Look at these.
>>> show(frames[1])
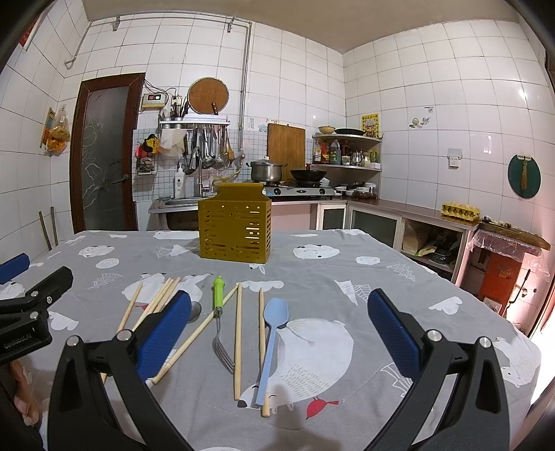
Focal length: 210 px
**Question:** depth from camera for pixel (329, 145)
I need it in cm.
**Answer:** 213.1 centimeters

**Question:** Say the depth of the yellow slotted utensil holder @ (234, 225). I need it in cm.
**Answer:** 43.5 centimeters

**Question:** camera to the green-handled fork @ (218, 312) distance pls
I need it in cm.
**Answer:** 26.3 centimeters

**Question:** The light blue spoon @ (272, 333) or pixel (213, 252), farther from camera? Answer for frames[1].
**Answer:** Pixel (213, 252)

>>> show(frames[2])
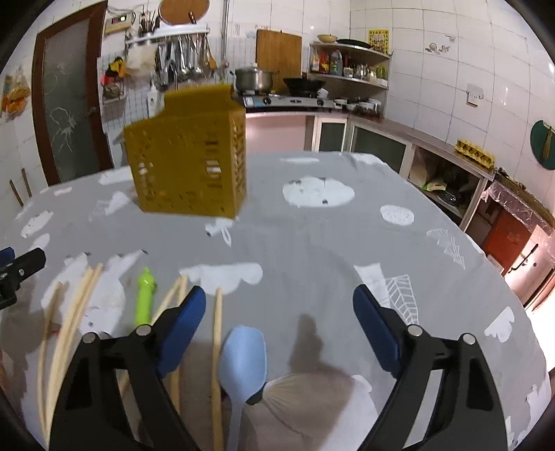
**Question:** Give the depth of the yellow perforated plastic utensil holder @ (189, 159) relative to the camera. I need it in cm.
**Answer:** 22.2 centimeters

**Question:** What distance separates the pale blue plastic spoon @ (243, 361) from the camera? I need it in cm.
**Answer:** 12.3 centimeters

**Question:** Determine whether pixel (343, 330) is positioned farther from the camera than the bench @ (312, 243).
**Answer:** No

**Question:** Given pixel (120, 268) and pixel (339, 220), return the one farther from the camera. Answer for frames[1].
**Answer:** Pixel (339, 220)

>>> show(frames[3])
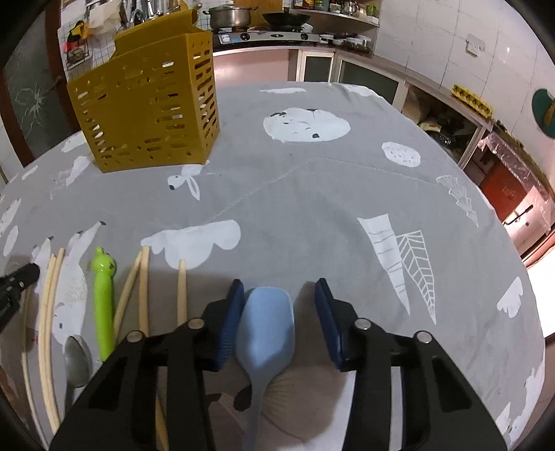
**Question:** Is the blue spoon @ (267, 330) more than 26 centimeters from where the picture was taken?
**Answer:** No

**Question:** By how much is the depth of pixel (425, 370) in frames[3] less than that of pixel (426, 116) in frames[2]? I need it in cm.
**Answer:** 123.2 centimeters

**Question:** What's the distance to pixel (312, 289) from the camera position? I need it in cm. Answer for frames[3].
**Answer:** 12.9 centimeters

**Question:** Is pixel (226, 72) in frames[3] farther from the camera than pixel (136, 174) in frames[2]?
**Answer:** Yes

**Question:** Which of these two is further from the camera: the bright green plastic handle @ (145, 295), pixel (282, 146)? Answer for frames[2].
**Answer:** Pixel (282, 146)

